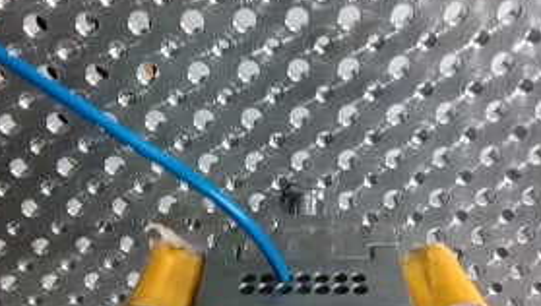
**Question:** Report the depth value at the spot at <291, 283>. Measure in mm. Leave out the unit.
**Answer:** 112

**Question:** Camera-wise, the spot at <388, 26> or the spot at <45, 243>, which is closer?
**Answer:** spot at <388, 26>

**Question:** Give the depth of the spot at <132, 8> relative to the camera. Measure in mm. Leave out the unit.
**Answer:** 226

**Question:** Depth to the spot at <522, 272>, please. Measure in mm. Leave out the unit.
**Answer:** 268

**Question:** How much distance separates the camera from the spot at <20, 295> (mm)? Leave out the unit.
**Answer:** 283

